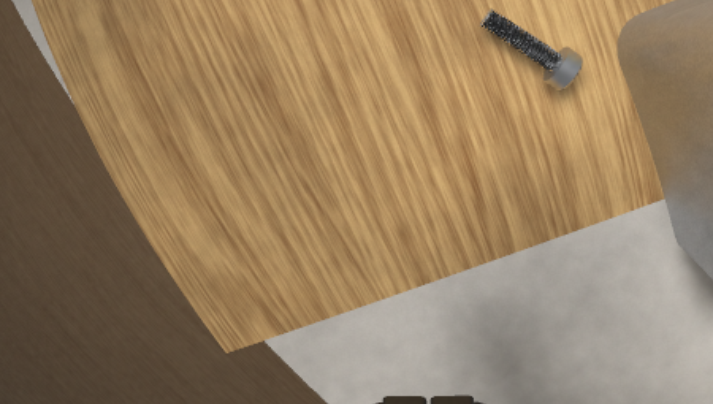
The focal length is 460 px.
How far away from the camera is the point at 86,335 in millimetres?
1478

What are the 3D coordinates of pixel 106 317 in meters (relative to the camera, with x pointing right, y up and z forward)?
(-0.900, -0.369, 1.425)

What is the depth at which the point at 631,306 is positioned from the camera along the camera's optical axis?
0.179 metres

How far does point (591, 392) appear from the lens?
7.86 inches

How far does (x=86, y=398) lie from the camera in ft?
5.363

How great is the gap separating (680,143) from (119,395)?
1.979 m

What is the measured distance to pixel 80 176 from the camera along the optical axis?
1234 millimetres

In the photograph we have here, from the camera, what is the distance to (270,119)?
0.565ft

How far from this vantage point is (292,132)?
17.3 centimetres

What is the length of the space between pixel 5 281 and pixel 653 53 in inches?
80.86

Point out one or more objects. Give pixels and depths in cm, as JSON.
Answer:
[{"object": "bolt", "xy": [553, 60], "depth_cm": 13.9}]

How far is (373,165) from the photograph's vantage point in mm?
173

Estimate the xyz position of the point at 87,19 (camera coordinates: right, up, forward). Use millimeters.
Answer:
(-118, 81, 166)
